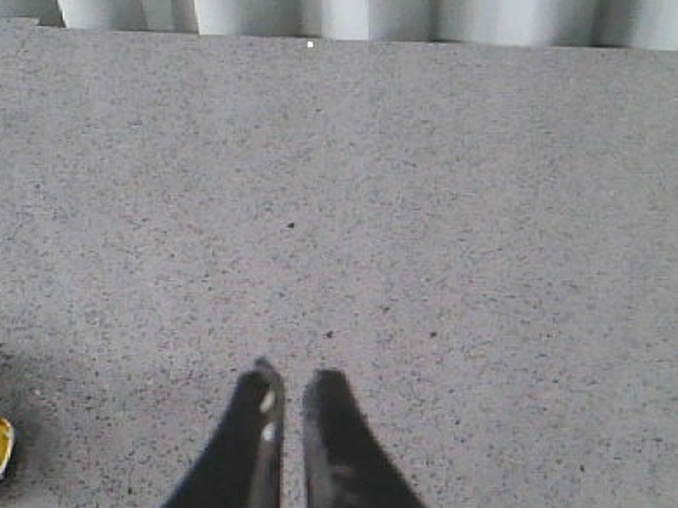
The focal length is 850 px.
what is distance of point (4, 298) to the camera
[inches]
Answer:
Around 20.7 inches.
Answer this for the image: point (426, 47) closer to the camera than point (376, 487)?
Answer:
No.
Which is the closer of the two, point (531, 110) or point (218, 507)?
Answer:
Point (218, 507).
